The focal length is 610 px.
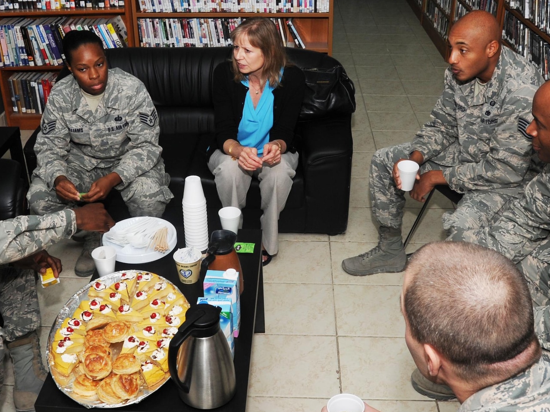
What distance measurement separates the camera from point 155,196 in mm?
2903

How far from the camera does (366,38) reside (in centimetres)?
677

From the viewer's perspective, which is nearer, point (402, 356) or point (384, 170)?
point (402, 356)

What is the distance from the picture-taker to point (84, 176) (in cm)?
301

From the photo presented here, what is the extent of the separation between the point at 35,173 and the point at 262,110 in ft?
3.73

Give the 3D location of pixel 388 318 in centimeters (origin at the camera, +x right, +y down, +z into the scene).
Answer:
(50, 50, 276)

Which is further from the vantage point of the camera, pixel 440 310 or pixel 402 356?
pixel 402 356

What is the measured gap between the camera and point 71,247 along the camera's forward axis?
3193 mm

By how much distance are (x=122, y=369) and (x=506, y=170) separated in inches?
69.4

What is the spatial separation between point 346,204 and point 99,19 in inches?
93.2

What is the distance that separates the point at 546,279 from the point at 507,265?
115 cm

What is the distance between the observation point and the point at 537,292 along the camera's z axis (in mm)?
2214

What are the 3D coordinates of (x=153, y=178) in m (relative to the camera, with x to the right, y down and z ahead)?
(-0.58, -0.13, 2.94)

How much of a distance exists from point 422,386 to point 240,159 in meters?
1.24

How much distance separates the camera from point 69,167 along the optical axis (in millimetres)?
2976

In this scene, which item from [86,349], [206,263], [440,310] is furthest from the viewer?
[206,263]

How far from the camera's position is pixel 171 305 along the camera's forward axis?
193cm

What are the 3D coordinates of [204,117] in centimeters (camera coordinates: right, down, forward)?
(-41, -52, 353)

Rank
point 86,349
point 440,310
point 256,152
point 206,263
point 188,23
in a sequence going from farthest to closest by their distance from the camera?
point 188,23 > point 256,152 > point 206,263 > point 86,349 > point 440,310

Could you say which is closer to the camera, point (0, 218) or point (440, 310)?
point (440, 310)

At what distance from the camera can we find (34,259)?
214 centimetres

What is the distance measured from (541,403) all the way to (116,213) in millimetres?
2366

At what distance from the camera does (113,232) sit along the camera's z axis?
229cm
